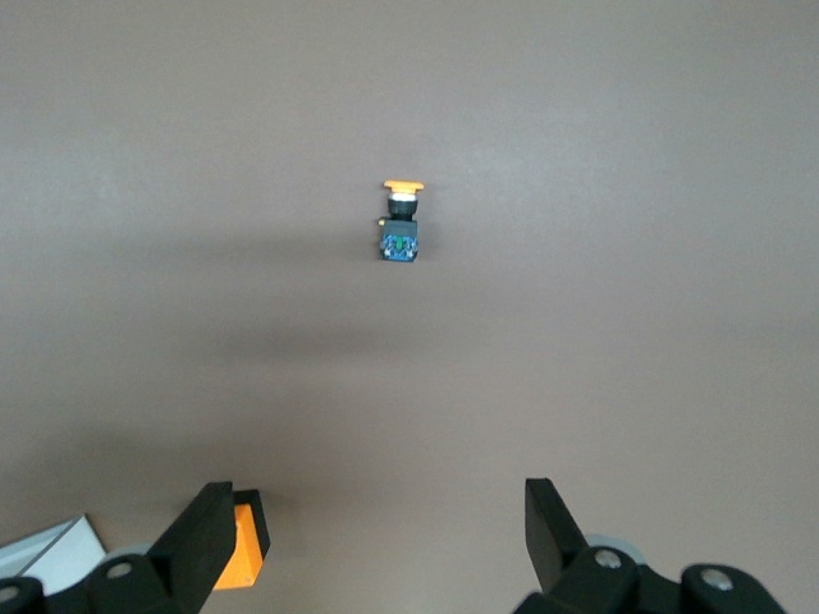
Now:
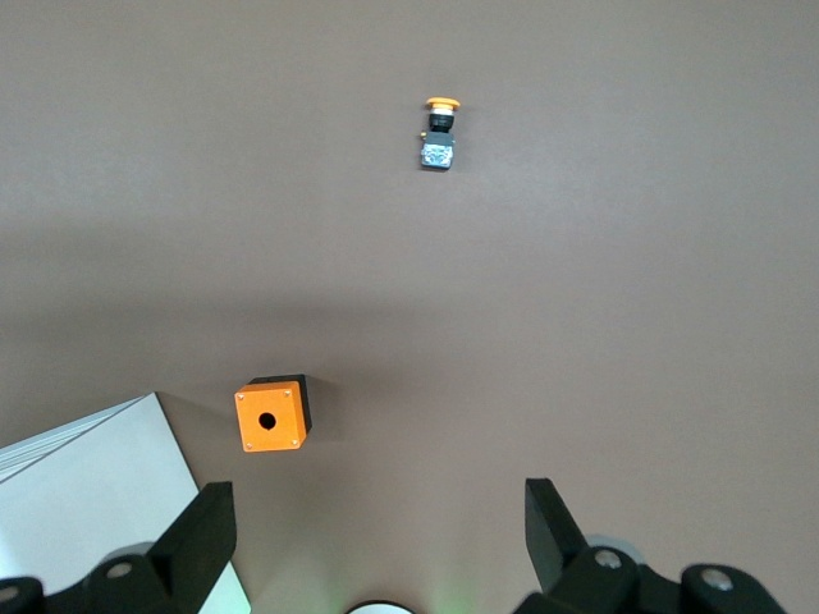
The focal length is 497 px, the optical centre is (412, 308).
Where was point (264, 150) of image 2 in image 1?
[193, 239]
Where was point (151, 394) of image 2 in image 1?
[82, 518]
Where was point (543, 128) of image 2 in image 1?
[523, 207]
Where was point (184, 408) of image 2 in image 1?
[122, 529]
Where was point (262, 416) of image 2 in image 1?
hidden
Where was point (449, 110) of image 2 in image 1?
[411, 195]
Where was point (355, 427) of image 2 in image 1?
[319, 543]
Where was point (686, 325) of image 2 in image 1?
[688, 421]
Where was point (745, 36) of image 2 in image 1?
[756, 97]
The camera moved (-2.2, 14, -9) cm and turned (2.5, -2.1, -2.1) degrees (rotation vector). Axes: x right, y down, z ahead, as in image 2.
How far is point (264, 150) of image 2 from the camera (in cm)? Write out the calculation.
Same point in image 1: (193, 239)
Lens distortion: small
With the camera's turn undone = (193, 239) rotated by (-2.5, 2.1, 2.1) degrees = (218, 254)
Disparity in y = 254 - 150 = 104 px
Pixels from centre = 254 - 308 = -54 px
Depth = (focal length × move down - pixels from centre × move ahead) / disparity = (497 × 14 - (-54) × (-9)) / 104 = (6958 - 486) / 104 = 6472 / 104 = 62.2 cm
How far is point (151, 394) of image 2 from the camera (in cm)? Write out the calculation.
Same point in image 1: (82, 518)
Lens distortion: small
With the camera's turn undone = (82, 518) rotated by (-2.5, 2.1, 2.1) degrees = (94, 527)
Disparity in y = 527 - 394 = 133 px
Pixels from centre = 527 - 308 = 219 px
Depth = (focal length × move down - pixels from centre × move ahead) / disparity = (497 × 14 - 219 × (-9)) / 133 = (6958 - (-1971)) / 133 = 8929 / 133 = 67.1 cm
